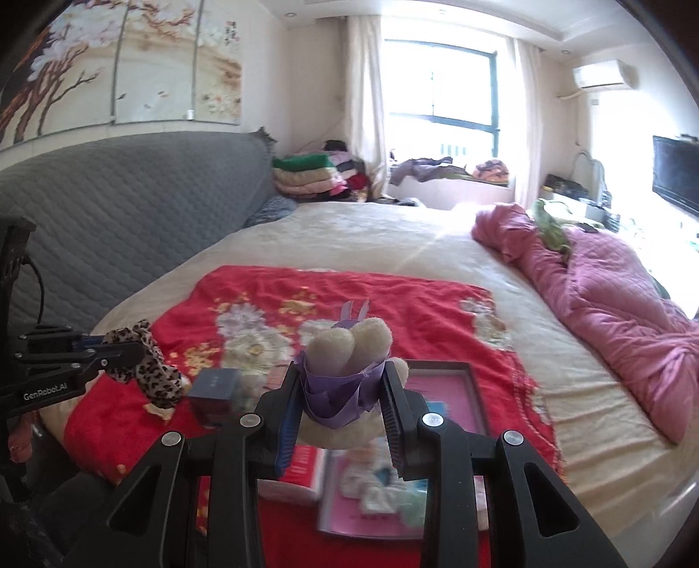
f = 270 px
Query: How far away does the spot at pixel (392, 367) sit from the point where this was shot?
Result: about 11.2 cm
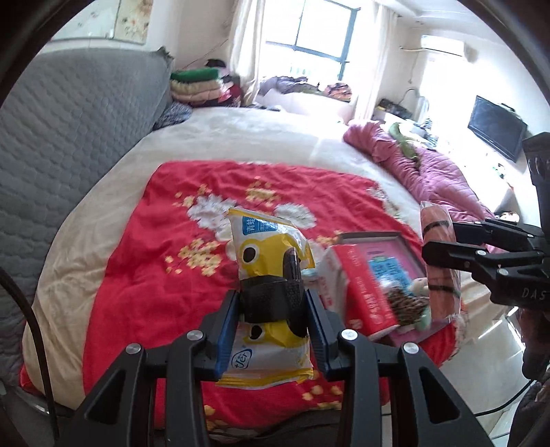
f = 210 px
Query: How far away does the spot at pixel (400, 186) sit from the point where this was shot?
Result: about 91.7 cm
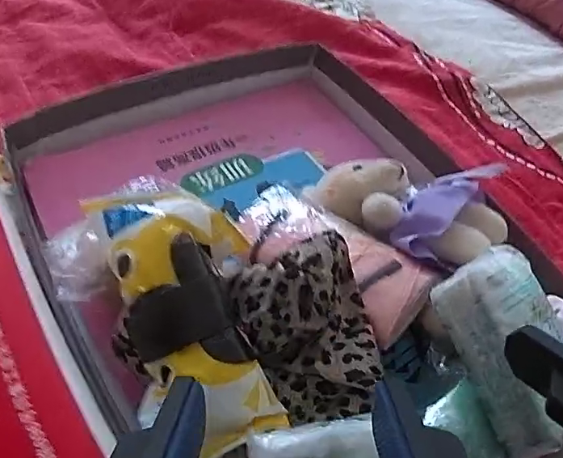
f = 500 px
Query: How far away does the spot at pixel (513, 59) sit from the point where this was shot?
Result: about 47.8 cm
